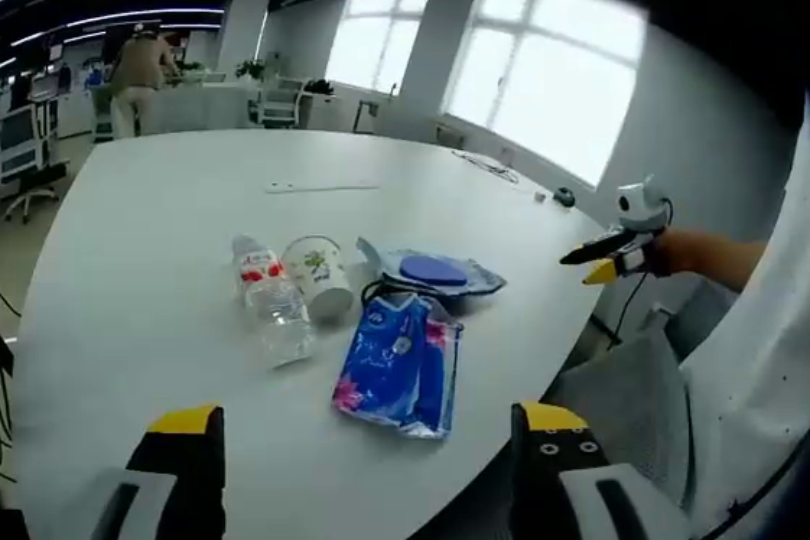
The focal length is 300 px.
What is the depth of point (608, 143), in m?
1.644
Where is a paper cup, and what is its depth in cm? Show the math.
Position in the image: (312, 263)
Edge pixels: (301, 237), (340, 314)
Size in the image = √((340 − 301)² + (314 − 237)²) = 86 px
True size ≈ 10.0 cm
Distance from the camera = focal length × true size / size in the image = 300 × 10.0 / 86 = 34.9 cm
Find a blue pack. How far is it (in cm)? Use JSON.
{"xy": [396, 383], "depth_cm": 26.3}
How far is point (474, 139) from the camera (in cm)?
257.6
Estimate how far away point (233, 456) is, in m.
0.190
